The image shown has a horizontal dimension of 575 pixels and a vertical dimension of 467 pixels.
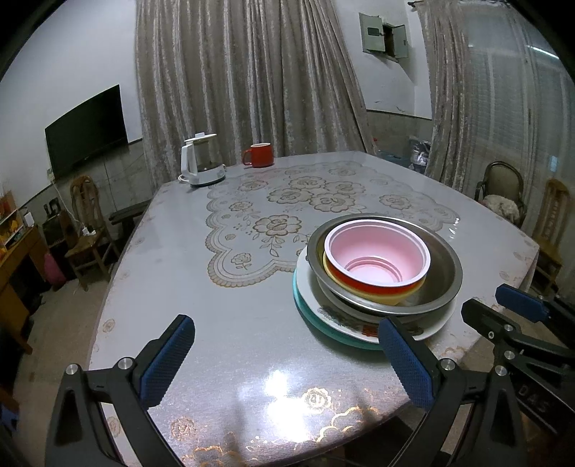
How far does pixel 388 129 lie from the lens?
2.222 metres

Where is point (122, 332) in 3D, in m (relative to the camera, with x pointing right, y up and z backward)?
(-0.225, -0.112, -0.229)

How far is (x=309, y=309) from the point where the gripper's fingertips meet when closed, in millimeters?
103

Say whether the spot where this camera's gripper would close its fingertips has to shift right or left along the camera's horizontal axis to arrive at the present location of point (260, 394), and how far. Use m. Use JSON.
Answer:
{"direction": "left", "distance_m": 0.023}

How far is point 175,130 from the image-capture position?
5.084ft

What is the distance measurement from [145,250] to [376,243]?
1.396 ft

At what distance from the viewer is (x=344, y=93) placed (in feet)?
5.206

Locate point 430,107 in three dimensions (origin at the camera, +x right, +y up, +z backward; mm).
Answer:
(1856, 1845, -1915)

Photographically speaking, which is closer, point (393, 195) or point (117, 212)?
point (393, 195)

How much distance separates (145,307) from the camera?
26.6cm

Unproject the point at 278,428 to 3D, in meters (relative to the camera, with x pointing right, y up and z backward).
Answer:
(-0.006, -0.152, -0.144)

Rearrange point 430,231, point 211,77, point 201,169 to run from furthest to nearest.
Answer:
point 211,77 → point 201,169 → point 430,231

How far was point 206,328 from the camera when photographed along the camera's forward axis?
237mm

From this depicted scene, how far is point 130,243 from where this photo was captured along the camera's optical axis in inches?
16.78

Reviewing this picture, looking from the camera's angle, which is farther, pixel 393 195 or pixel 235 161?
pixel 235 161

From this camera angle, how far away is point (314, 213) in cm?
45.6

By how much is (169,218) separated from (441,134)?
274.5 cm

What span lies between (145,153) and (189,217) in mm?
1638

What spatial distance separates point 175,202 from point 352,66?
1996 millimetres

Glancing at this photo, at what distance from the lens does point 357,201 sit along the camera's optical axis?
496mm

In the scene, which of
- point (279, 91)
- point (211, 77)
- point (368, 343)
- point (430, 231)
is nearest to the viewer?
point (368, 343)

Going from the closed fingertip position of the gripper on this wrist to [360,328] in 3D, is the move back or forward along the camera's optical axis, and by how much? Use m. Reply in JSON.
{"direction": "forward", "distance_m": 0.054}

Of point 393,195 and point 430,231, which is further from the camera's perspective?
point 393,195

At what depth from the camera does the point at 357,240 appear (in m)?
0.263

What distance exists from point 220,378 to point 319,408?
0.100 m

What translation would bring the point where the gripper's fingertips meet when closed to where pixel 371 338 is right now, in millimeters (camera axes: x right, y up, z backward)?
(73, -40, -39)

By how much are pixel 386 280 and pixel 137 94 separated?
2.229m
